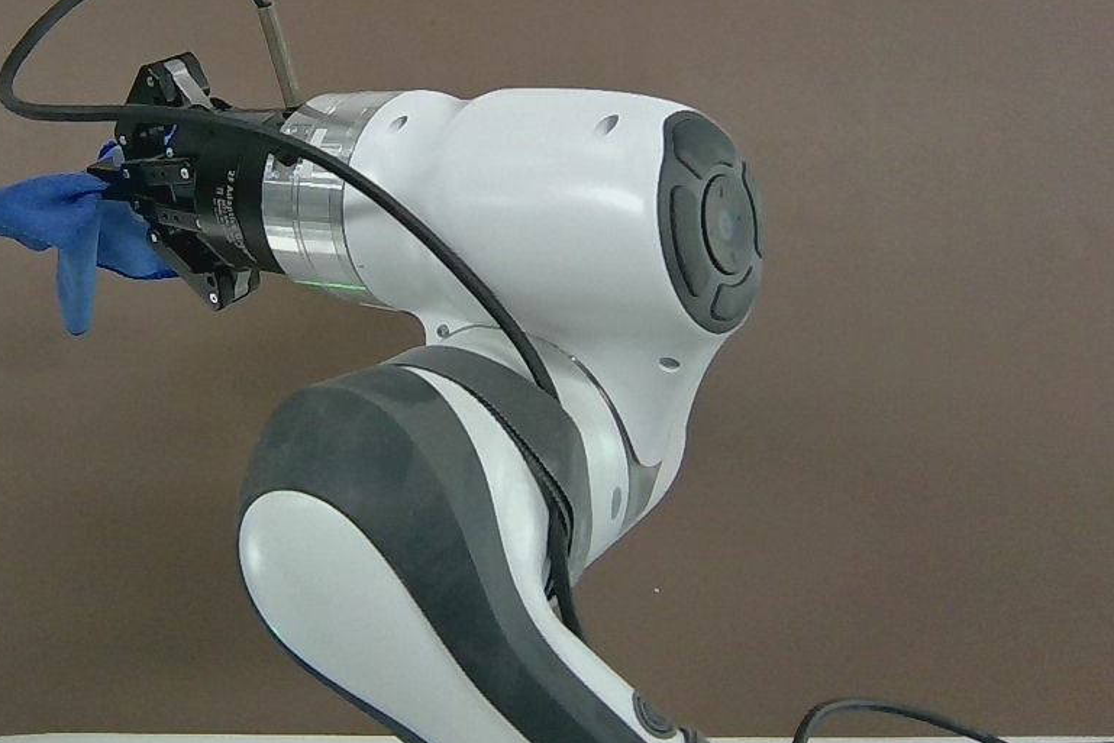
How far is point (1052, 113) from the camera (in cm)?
87.2
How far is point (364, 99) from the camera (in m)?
0.39
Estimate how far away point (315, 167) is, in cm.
37.6
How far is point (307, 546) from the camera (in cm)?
28.2
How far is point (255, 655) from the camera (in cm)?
81.7
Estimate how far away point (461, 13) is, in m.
0.88
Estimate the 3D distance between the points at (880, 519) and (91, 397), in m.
0.67
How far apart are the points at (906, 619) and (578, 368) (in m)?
0.65
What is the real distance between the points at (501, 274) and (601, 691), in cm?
12.7
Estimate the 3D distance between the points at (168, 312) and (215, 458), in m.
0.13
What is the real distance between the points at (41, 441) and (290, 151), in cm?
57.0
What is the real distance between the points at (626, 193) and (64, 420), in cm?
67.5
